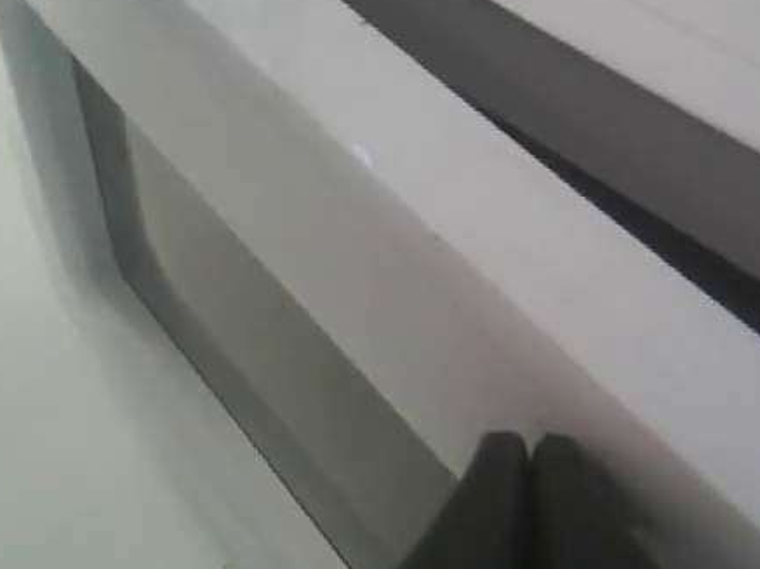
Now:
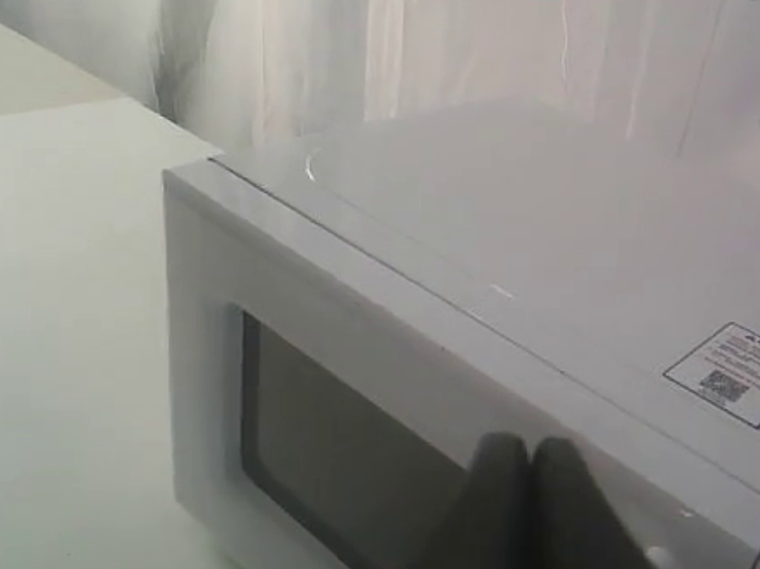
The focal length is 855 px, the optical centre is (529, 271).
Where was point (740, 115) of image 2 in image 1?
out of view
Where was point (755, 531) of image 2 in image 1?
out of view
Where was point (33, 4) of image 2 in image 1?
out of view
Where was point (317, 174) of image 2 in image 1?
out of view
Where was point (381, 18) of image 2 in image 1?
out of view
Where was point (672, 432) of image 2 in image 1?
out of view
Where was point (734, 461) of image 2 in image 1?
out of view
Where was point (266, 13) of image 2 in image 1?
out of view
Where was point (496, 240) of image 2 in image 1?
out of view
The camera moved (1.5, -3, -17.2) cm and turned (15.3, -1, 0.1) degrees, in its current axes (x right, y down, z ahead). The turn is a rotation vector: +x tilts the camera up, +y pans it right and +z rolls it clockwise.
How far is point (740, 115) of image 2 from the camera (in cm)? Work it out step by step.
In image 1: out of view, so can't triangulate
Depth ≈ 71.3 cm
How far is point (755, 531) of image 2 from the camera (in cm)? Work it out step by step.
In image 1: out of view, so can't triangulate
Depth ≈ 28.4 cm
